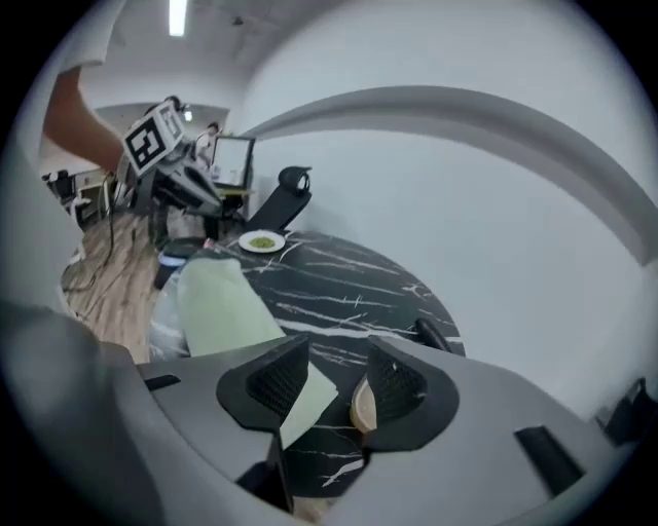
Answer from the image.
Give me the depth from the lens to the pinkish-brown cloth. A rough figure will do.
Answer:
Not in the image.
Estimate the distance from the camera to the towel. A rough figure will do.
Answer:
25 cm.
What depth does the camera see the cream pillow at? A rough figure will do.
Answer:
No cream pillow in this image.
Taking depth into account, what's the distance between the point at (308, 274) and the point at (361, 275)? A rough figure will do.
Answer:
17 cm.
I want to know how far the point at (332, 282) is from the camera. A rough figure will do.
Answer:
42 cm.
